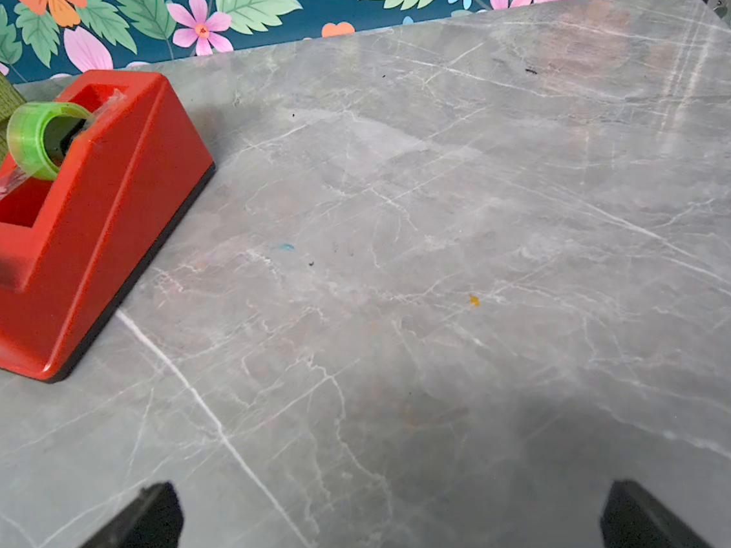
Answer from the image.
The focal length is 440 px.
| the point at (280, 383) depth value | 20 cm |
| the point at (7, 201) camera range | 22 cm |
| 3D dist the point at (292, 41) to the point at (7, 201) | 29 cm |
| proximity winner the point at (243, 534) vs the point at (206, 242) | The point at (243, 534) |
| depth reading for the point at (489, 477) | 16 cm |
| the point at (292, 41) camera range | 43 cm |
